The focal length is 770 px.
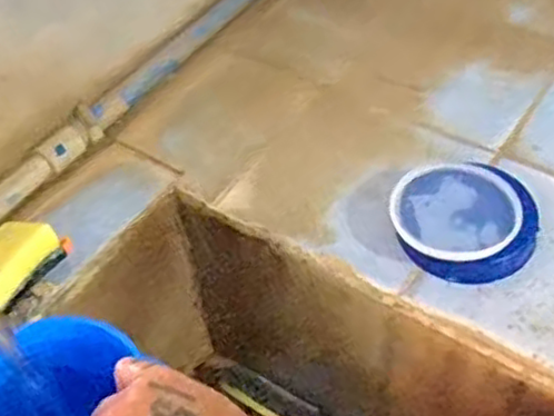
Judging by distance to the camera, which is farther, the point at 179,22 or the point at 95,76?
the point at 179,22

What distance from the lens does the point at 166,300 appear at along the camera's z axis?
81.0cm

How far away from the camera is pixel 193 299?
877 mm

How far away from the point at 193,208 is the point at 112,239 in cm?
8.4

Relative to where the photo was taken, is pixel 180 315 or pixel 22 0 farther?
pixel 180 315

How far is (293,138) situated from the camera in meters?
0.78

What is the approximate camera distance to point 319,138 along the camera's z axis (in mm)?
777

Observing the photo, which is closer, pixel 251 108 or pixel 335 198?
pixel 335 198

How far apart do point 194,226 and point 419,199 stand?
23.3 cm

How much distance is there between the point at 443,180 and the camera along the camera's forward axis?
69.6cm

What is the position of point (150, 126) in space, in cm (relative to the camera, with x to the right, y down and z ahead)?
(-13.7, -8.9, 82.8)

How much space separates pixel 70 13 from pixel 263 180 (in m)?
0.24

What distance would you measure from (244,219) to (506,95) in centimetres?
30.1

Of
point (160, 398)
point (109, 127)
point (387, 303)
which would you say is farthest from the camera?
point (109, 127)

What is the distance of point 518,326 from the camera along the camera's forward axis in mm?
622

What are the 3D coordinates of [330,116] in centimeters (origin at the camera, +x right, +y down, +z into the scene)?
(5.6, -9.5, 78.9)

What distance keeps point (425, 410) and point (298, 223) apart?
0.20 meters

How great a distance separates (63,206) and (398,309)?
34.2cm

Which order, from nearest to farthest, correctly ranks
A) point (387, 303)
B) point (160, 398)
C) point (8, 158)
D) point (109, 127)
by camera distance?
point (160, 398) → point (387, 303) → point (8, 158) → point (109, 127)

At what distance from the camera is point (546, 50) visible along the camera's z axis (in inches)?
32.95

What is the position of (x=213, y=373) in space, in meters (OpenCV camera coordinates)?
(-0.073, 0.187, 0.873)

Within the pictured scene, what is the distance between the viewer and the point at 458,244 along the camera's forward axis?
0.64 meters

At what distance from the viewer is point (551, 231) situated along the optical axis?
26.41 inches
